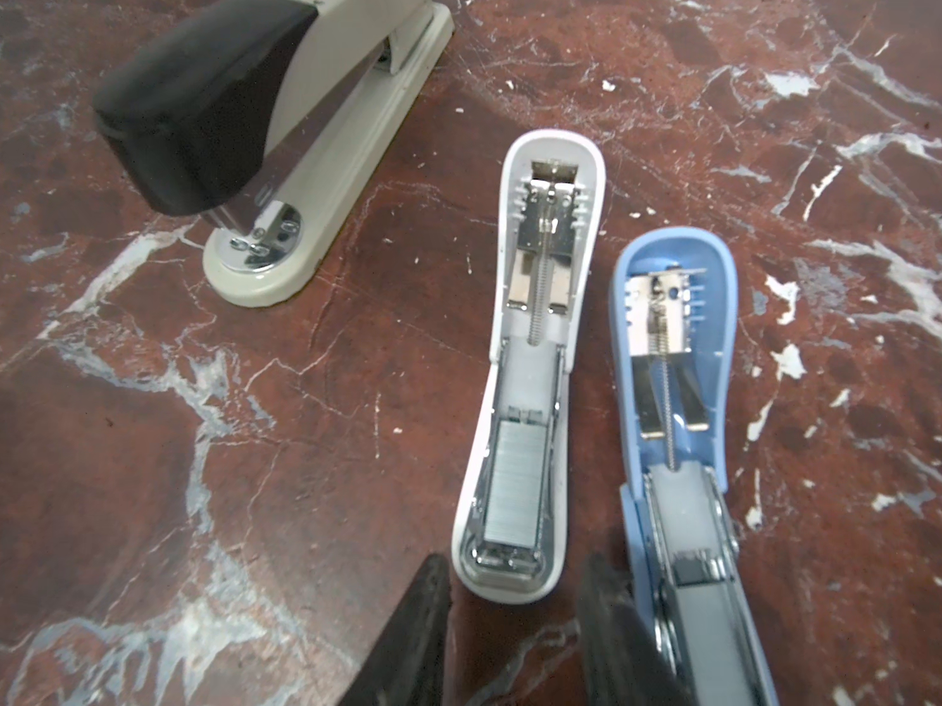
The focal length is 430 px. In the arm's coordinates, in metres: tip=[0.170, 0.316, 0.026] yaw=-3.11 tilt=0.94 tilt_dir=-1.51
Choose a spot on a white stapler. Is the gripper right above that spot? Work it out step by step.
White stapler: pixel (534, 341)
Spot straight below the gripper: (504, 573)
Error right in the picture ≈ 0.008 m
Error up in the picture ≈ 0.053 m
Picture right, in the arm's axes = (cos(yaw), sin(yaw)) = (cos(-3.11), sin(-3.11)) = (-1.000, -0.032)
Picture up, in the arm's axes = (-sin(yaw), cos(yaw)) = (0.032, -1.000)
Move = error right × picture right + error up × picture up = 0.008 × (-1.000, -0.032) + 0.053 × (0.032, -1.000) = (-0.006, -0.053) m
Target = tip + move = (0.170, 0.316) + (-0.006, -0.053) = (0.164, 0.263) m
Length of the move = √((-0.006)² + (-0.053)²) = 0.053 m
Lined up (within 0.02 m)? 0.053 ≥ 0.02, so no
